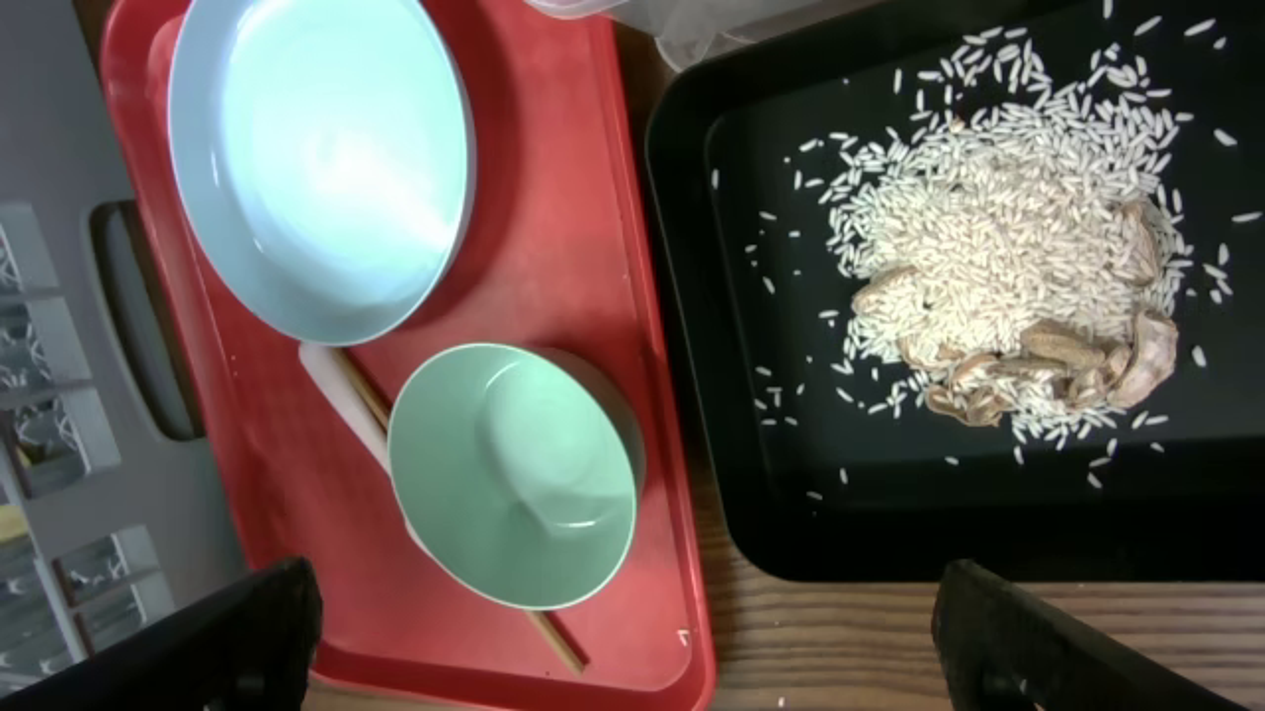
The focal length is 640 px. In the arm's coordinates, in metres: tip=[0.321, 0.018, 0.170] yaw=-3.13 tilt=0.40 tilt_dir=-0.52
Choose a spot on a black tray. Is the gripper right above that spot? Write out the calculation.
Black tray: at (1171, 524)
Going straight down, the gripper lands at: (782, 347)
Error right in the picture ≈ 0.133 m
Error up in the picture ≈ -0.048 m
Picture right, in the arm's axes = (cos(yaw), sin(yaw)) = (cos(-3.13), sin(-3.13)) = (-1.000, -0.012)
Picture up, in the arm's axes = (-sin(yaw), cos(yaw)) = (0.012, -1.000)
Move = error right × picture right + error up × picture up = 0.133 × (-1.000, -0.012) + (-0.048) × (0.012, -1.000) = (-0.134, 0.046) m
New position = tip + move = (0.321, 0.018) + (-0.134, 0.046) = (0.187, 0.064) m
Length of the move = √((-0.134)² + 0.046²) = 0.142 m
Lined up (within 0.02 m)? 0.142 ≥ 0.02, so no
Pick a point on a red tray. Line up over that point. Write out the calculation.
Red tray: at (546, 285)
Going straight down, the gripper lands at: (782, 347)
Error right in the picture ≈ -0.106 m
Error up in the picture ≈ 0.020 m
Picture right, in the arm's axes = (cos(yaw), sin(yaw)) = (cos(-3.13), sin(-3.13)) = (-1.000, -0.012)
Picture up, in the arm's axes = (-sin(yaw), cos(yaw)) = (0.012, -1.000)
Move = error right × picture right + error up × picture up = -0.106 × (-1.000, -0.012) + 0.020 × (0.012, -1.000) = (0.106, -0.019) m
New position = tip + move = (0.321, 0.018) + (0.106, -0.019) = (0.427, -0.001) m
Length of the move = √(0.106² + (-0.019)²) = 0.108 m
Lined up before moving (within 0.02 m)? 0.108 ≥ 0.02, so no
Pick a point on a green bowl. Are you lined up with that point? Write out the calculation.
Green bowl: at (516, 453)
Going straight down, the gripper lands at: (782, 347)
Error right in the picture ≈ -0.125 m
Error up in the picture ≈ -0.064 m
Picture right, in the arm's axes = (cos(yaw), sin(yaw)) = (cos(-3.13), sin(-3.13)) = (-1.000, -0.012)
Picture up, in the arm's axes = (-sin(yaw), cos(yaw)) = (0.012, -1.000)
Move = error right × picture right + error up × picture up = -0.125 × (-1.000, -0.012) + (-0.064) × (0.012, -1.000) = (0.124, 0.066) m
New position = tip + move = (0.321, 0.018) + (0.124, 0.066) = (0.445, 0.084) m
Length of the move = √(0.124² + 0.066²) = 0.140 m
Lined up (within 0.02 m)? 0.140 ≥ 0.02, so no
